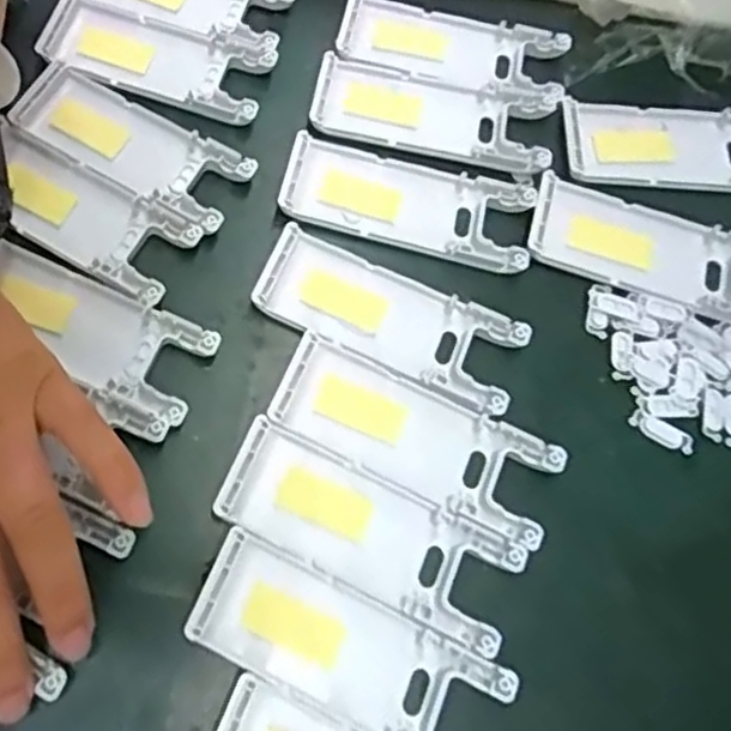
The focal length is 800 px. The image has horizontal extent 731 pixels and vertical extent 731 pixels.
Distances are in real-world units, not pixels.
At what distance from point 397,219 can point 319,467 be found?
10.9 cm

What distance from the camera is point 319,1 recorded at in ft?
1.184

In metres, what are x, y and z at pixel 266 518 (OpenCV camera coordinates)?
(-0.037, 0.054, 0.303)

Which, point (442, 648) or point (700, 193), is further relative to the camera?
point (700, 193)

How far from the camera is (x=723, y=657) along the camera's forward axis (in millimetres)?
323

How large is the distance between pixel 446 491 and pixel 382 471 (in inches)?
0.94

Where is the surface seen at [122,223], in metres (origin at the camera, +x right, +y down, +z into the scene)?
(-0.103, -0.060, 0.323)

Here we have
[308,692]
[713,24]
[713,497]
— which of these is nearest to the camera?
[308,692]

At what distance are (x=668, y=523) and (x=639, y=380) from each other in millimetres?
53

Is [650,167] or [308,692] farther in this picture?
[650,167]

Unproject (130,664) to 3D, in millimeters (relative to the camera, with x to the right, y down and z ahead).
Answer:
(-82, 101, 288)

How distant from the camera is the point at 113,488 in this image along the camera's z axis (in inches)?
10.35

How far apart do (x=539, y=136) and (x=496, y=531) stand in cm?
17.1

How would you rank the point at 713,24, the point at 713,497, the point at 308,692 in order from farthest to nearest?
1. the point at 713,24
2. the point at 713,497
3. the point at 308,692

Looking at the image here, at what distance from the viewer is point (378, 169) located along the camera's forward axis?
1.142 ft

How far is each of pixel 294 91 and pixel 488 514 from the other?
19.3 centimetres

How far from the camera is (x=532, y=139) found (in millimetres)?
358

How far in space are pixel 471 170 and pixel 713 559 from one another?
17.1 centimetres

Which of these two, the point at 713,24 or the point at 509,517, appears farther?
the point at 713,24

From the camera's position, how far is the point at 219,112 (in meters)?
0.339

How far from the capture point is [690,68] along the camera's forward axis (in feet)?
1.287

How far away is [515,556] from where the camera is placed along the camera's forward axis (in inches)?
12.19

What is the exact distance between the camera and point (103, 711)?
0.281 metres
